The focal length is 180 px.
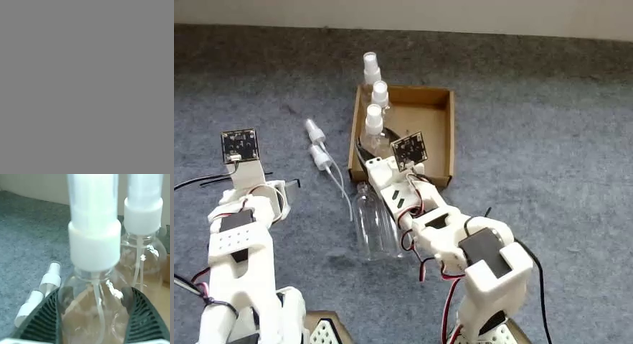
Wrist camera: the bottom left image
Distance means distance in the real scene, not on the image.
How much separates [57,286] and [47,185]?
1.187 feet

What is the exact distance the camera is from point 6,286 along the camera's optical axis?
23.8 centimetres

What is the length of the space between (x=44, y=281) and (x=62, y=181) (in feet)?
1.057

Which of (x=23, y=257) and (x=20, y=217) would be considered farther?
(x=20, y=217)

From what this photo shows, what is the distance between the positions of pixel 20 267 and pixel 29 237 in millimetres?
90

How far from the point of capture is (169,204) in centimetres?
32.1

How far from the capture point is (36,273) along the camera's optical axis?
253mm

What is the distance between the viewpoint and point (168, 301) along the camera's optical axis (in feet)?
0.622

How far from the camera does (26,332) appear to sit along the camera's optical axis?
8.3 cm

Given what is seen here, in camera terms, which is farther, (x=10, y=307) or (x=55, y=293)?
(x=10, y=307)

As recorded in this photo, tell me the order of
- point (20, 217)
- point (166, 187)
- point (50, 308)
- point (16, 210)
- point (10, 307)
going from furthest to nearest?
point (16, 210), point (20, 217), point (166, 187), point (10, 307), point (50, 308)

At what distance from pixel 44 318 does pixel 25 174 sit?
51.1 centimetres

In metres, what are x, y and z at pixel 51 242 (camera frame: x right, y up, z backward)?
(-0.058, 0.028, -0.316)

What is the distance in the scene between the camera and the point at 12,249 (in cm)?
31.0

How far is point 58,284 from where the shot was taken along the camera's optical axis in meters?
0.213

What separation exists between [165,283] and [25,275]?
0.597 ft

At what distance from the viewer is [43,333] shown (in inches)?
3.41

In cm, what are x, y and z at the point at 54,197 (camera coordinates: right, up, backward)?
(-8.1, 16.5, -48.9)

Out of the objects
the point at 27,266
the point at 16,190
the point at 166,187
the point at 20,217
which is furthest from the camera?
the point at 16,190

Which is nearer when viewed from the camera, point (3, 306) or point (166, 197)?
point (3, 306)

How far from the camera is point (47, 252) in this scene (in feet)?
0.962

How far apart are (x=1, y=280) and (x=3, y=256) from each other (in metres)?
0.059

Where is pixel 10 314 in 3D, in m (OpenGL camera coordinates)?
(-0.079, -0.059, -0.201)
